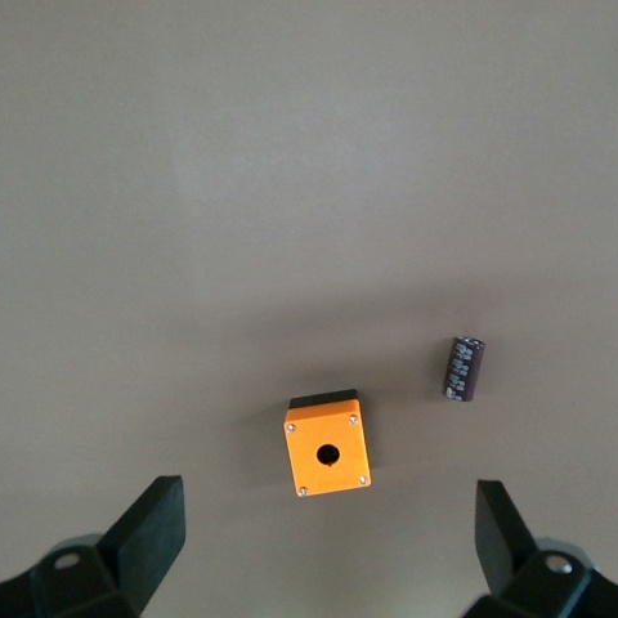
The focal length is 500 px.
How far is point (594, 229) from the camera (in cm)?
50.8
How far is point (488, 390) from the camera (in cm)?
53.6
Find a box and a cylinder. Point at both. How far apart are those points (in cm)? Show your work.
Box: at (326, 444), depth ≈ 47.9 cm
Cylinder: at (464, 367), depth ≈ 50.3 cm
Difference across the image ≈ 15.5 cm
Depth difference = 50.3 − 47.9 = 2.4 cm
Straight-line distance = √(difference across the image² + depth difference²) = √(15.5² + 2.4²) = 15.7 cm
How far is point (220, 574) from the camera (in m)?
0.56
